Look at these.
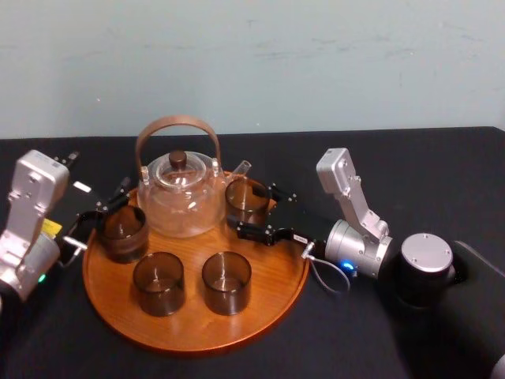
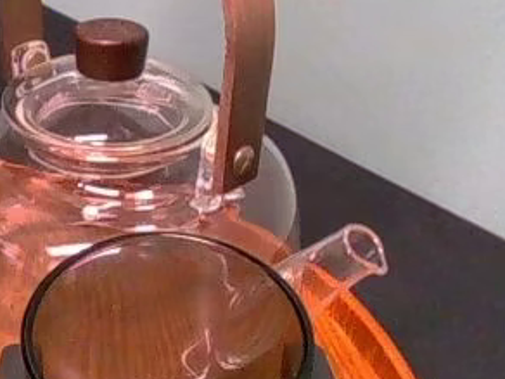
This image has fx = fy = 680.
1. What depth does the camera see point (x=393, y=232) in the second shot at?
38.1 cm
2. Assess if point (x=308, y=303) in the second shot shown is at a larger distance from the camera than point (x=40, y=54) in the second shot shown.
no
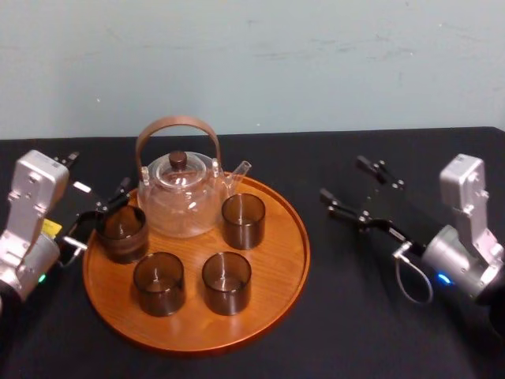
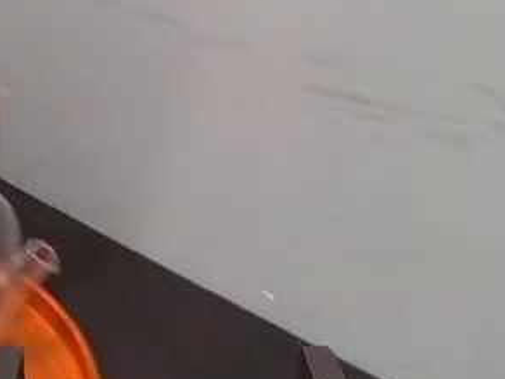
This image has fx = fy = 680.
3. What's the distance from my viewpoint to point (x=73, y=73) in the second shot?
24.6 cm
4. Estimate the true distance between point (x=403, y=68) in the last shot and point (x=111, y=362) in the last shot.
24.4 cm
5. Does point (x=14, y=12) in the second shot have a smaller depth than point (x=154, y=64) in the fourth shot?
yes
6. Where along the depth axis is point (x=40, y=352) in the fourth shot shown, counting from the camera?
38.4 cm
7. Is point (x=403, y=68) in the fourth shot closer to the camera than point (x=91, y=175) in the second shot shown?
no
